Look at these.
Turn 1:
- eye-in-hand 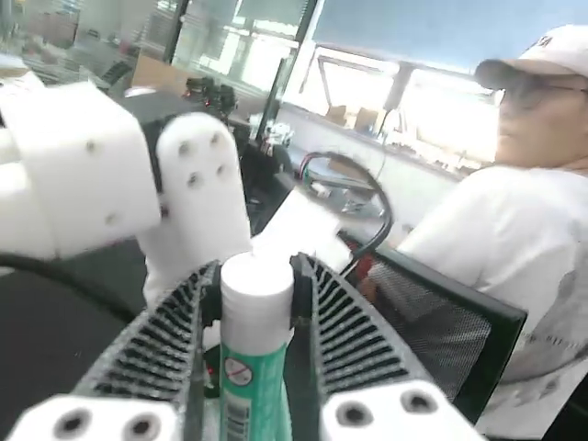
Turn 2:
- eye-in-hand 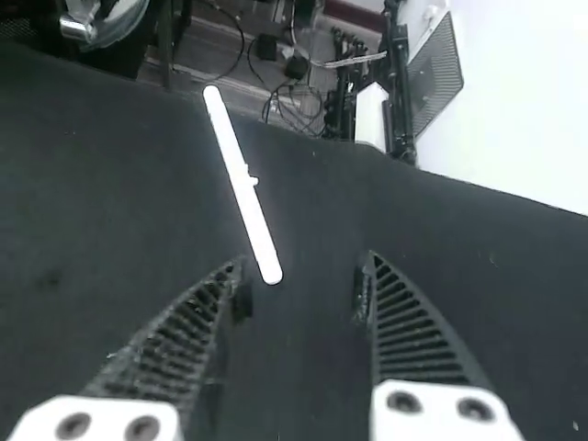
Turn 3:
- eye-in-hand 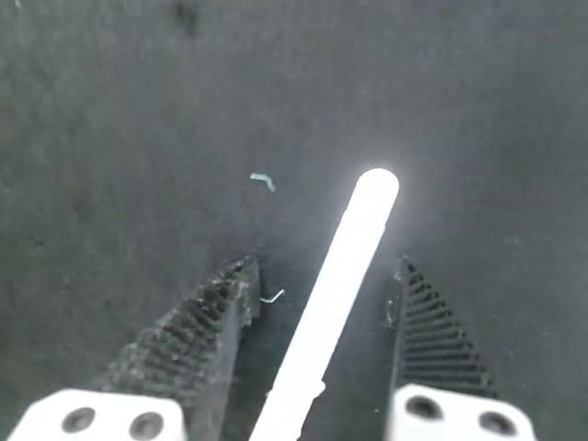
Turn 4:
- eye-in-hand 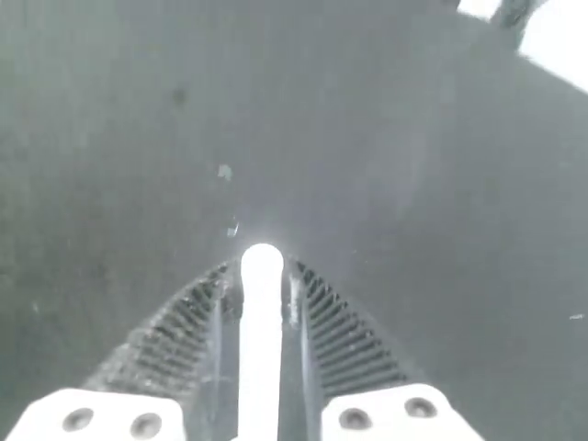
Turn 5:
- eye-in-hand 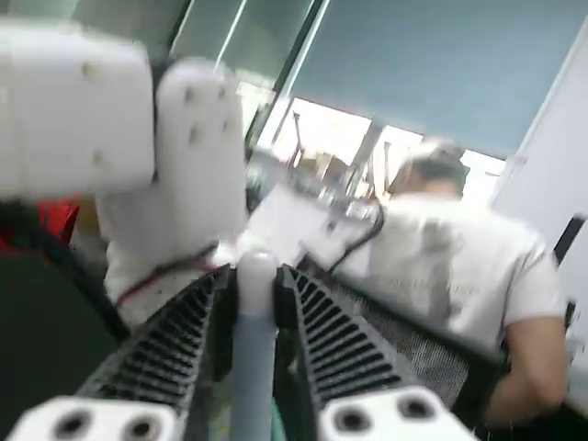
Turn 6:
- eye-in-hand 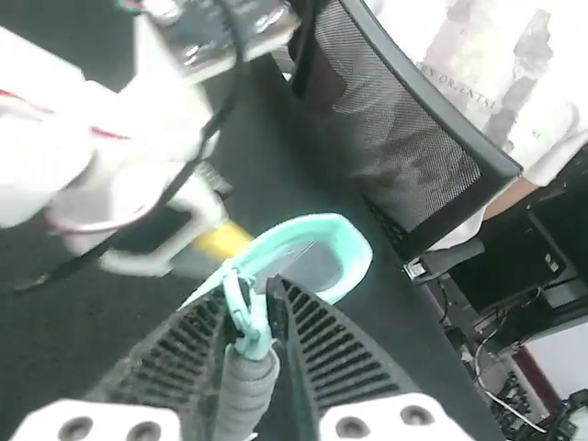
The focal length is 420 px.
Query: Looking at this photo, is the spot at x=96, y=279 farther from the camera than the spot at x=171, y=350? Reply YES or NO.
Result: YES.
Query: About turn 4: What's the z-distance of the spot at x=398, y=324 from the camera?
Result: 25.7 centimetres.
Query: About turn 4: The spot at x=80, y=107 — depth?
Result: 22.9 centimetres.
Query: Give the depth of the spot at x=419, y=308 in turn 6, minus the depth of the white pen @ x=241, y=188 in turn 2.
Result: 26.6 centimetres.
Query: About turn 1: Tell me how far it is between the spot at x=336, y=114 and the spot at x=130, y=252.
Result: 271.9 centimetres.
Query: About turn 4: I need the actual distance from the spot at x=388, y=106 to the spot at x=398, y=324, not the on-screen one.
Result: 13.6 centimetres.
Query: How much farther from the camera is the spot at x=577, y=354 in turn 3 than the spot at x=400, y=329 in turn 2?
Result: 4.9 centimetres.
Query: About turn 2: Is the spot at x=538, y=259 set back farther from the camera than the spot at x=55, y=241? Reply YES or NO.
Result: YES.
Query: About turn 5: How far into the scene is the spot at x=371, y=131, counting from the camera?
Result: 293.2 centimetres.
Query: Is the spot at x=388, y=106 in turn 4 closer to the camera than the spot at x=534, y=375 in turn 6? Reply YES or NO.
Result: YES.
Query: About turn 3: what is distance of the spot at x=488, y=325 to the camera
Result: 14.0 centimetres.
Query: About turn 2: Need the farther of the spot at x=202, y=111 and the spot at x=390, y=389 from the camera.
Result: The spot at x=202, y=111.
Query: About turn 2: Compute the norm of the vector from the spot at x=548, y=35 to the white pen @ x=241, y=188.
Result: 72.4 centimetres.
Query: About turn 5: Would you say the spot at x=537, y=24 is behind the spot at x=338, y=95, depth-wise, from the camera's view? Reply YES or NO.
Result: NO.
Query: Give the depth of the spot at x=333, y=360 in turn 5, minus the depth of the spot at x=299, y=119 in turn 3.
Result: -3.3 centimetres.
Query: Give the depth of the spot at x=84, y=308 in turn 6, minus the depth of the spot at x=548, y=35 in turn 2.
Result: -37.3 centimetres.
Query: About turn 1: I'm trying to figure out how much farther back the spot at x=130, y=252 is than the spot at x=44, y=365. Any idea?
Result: 27.7 centimetres.
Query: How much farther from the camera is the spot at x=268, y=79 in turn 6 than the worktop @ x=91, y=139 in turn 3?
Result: 52.2 centimetres.
